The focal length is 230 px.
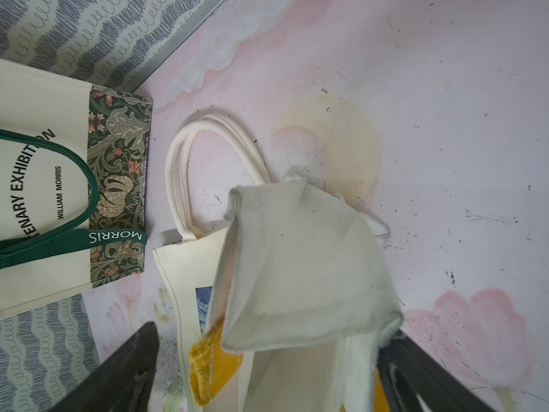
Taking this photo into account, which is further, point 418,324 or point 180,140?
point 180,140

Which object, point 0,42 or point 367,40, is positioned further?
point 0,42

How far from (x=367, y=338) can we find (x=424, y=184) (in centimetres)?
21.8

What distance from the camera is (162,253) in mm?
414

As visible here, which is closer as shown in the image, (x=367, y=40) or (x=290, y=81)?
(x=367, y=40)

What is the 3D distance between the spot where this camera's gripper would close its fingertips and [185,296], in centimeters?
38.1

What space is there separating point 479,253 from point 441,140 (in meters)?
0.114

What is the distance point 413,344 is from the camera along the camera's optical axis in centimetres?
8.1

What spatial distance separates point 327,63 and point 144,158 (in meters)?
0.364

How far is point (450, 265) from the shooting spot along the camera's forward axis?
0.849 feet

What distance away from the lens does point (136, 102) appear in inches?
16.03

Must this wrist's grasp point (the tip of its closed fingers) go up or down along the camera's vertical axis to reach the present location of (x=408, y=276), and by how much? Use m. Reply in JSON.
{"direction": "down", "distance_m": 0.027}

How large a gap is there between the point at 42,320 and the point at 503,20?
101.3cm

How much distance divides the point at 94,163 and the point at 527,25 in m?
0.574

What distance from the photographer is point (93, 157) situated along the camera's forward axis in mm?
385

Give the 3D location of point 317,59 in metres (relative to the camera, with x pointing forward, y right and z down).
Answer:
(0.291, 0.053, -0.173)

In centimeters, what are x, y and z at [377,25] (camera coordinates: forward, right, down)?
(26.0, 11.4, -18.9)

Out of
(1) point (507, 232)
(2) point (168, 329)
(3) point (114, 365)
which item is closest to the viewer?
(3) point (114, 365)

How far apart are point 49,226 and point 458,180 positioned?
56.6 cm

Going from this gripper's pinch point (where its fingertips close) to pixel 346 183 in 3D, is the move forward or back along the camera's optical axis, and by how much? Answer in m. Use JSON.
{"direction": "forward", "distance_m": 0.198}

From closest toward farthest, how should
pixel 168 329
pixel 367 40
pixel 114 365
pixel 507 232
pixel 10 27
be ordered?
pixel 114 365, pixel 507 232, pixel 367 40, pixel 10 27, pixel 168 329

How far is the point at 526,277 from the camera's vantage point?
0.770ft

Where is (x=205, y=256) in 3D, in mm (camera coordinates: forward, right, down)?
(389, -119, 80)

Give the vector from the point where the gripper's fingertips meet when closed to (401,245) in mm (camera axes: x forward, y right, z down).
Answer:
(180, 151, -6)

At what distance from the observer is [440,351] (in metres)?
0.273

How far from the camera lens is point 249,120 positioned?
0.341m

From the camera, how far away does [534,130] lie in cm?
21.9
